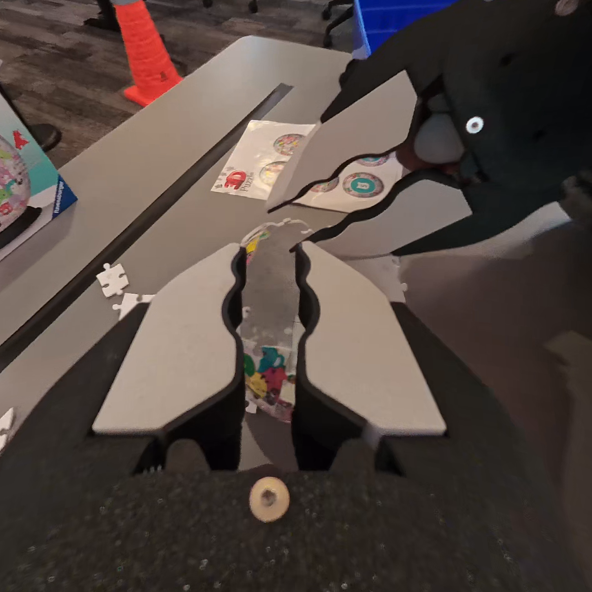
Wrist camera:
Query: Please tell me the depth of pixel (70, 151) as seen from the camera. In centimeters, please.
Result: 144.9 centimeters
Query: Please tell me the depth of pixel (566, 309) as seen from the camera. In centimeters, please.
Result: 29.4 centimeters
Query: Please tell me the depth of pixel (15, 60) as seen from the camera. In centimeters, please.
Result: 194.0 centimeters
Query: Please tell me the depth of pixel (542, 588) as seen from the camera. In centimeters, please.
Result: 4.7 centimeters
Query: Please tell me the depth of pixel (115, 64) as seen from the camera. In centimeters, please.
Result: 187.8 centimeters
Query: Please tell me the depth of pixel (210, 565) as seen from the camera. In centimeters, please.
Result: 4.5 centimeters
